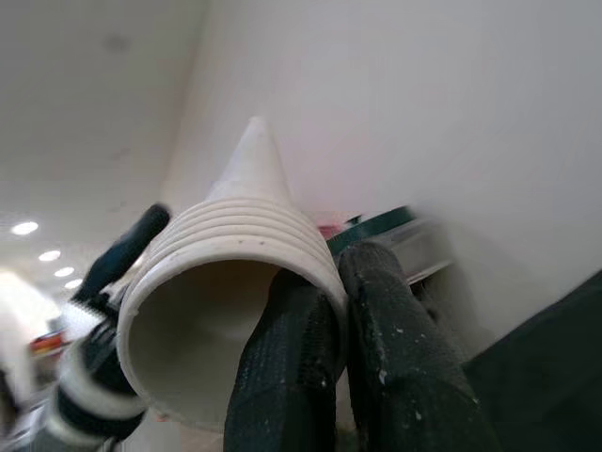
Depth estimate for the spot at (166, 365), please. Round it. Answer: Around 9 centimeters.
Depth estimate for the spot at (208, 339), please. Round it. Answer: Around 10 centimeters.
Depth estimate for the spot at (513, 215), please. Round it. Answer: Around 83 centimeters.
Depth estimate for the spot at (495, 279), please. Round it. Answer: Around 88 centimeters.
